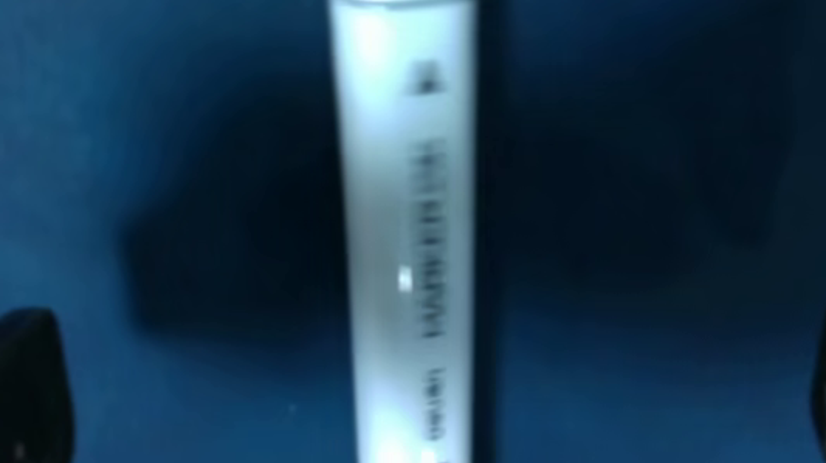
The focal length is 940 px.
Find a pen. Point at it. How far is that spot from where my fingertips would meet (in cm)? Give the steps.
Where the fingertips would meet: pixel (431, 364), depth ≈ 12.4 cm
Pen: pixel (399, 147), depth ≈ 11.2 cm
Forward = object depth - fingertip depth = 11.2 - 12.4 = -1.2 cm
Right of the fingertips ≈ -0.4 cm
Down from the fingertips ≈ -2.9 cm
Distance = √(forward² + right² + down²) = √((-1.2)² + (-0.4)² + (-2.9)²) = 3.2 cm
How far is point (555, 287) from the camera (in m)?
0.142
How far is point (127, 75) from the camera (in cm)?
12.4
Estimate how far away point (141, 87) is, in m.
0.124
